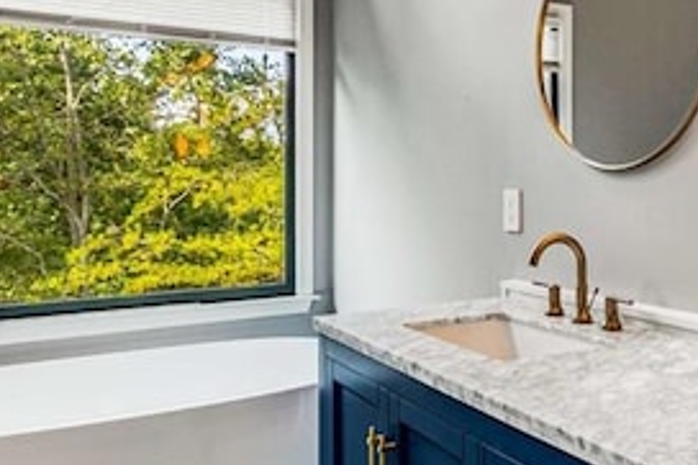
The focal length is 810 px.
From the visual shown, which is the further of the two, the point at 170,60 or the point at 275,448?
the point at 170,60

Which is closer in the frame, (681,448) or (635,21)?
(681,448)

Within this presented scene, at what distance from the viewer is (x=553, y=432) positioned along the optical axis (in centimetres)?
114

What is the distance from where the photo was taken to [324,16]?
143 inches

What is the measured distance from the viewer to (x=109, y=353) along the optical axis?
135 inches

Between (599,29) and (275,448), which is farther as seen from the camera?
(275,448)

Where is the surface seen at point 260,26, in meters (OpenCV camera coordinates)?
(-0.35, -0.88, 3.56)

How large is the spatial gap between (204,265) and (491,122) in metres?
1.62

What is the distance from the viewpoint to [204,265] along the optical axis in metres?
3.61

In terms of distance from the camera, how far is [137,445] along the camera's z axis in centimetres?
247

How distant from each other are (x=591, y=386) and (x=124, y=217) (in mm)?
2509

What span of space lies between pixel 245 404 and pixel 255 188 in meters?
1.32

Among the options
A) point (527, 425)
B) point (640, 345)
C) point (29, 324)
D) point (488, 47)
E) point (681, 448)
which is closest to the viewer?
point (681, 448)

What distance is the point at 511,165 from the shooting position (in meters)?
2.34

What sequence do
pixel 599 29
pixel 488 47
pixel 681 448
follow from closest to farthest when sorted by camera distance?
pixel 681 448 → pixel 599 29 → pixel 488 47

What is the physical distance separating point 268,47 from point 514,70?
1.55 metres

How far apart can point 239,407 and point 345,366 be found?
2.47ft

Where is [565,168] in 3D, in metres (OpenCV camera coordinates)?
(0.58, -0.17, 2.11)

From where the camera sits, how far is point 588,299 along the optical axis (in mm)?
1923

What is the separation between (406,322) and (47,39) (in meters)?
2.10

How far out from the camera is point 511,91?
232 cm

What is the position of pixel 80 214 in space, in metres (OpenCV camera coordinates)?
(-0.99, -0.08, 3.44)

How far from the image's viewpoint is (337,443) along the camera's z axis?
195 cm
